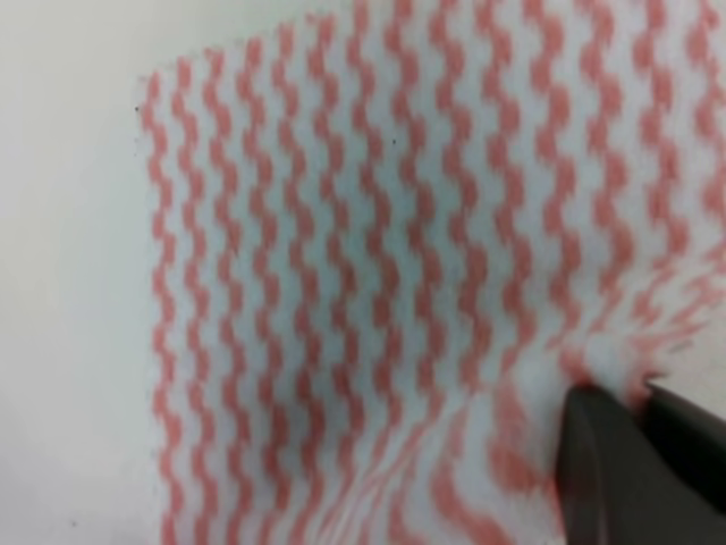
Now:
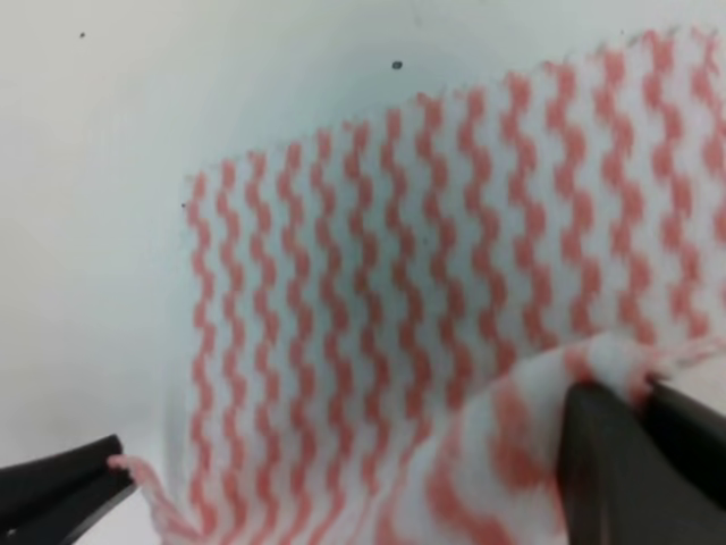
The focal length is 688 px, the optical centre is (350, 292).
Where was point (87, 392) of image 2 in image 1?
[43, 306]
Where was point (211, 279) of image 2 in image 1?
[169, 187]
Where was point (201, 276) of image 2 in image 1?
[158, 184]
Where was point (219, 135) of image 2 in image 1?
[173, 31]
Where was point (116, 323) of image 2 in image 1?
[70, 234]
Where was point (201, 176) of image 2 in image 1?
[155, 76]
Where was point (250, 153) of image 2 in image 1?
[206, 50]
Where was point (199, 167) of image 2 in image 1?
[152, 67]
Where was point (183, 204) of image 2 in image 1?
[136, 107]
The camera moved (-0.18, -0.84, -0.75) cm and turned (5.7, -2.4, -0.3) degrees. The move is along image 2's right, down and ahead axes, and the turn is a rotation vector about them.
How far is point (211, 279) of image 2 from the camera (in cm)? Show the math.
In image 1: (169, 187)
Lens distortion: small
Without the rotation = (169, 187) rotated by (-5.7, 2.4, 0.3) degrees = (202, 256)
Disparity in y = 256 - 279 = -23 px
Pixels from centre = 256 - 292 = -36 px
Depth = (focal length * move down - pixels from centre * move ahead) / disparity = (688 * (-0.84) - (-36) * (-0.75)) / (-23) = (-577.92 - 27) / (-23) = -604.92 / (-23) = 26.3 cm
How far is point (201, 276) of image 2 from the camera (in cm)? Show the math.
In image 1: (158, 184)
Lens distortion: small
Without the rotation = (158, 184) rotated by (-5.7, 2.4, 0.3) degrees = (191, 253)
Disparity in y = 253 - 276 = -23 px
Pixels from centre = 253 - 292 = -39 px
Depth = (focal length * move down - pixels from centre * move ahead) / disparity = (688 * (-0.84) - (-39) * (-0.75)) / (-23) = (-577.92 - 29.25) / (-23) = -607.17 / (-23) = 26.4 cm
